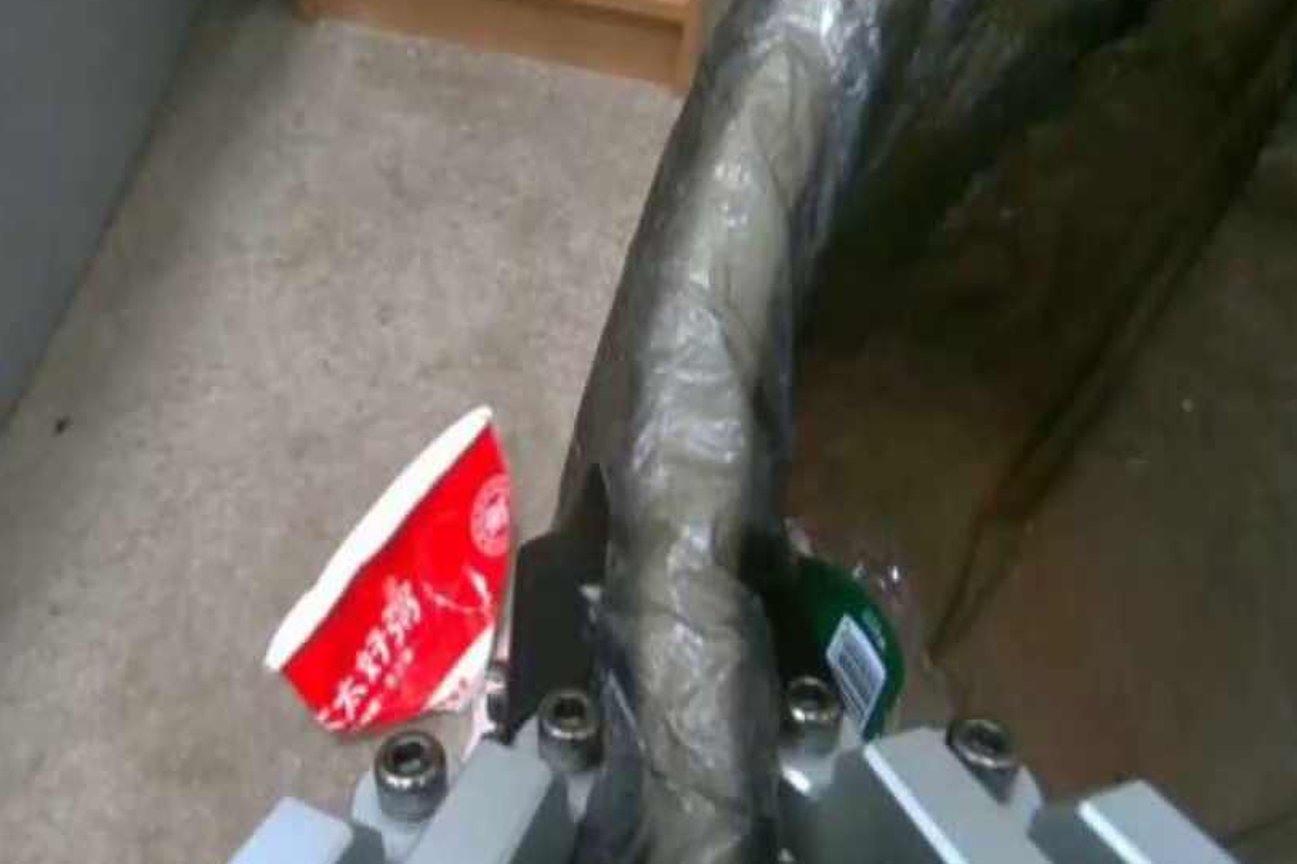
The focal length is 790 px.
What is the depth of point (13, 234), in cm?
50.9
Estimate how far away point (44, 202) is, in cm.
53.9
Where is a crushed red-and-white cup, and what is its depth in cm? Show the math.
Location: (404, 600)
Edges: (354, 529), (493, 635)
Size in pixels = sqrt((493 - 354)**2 + (635 - 529)**2) = 175 px
Physical size ~ 9.9 cm
Distance from the camera = focal length * physical size / size in pixels = 790 * 9.9 / 175 = 44.7 cm
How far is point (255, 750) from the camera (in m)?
0.454
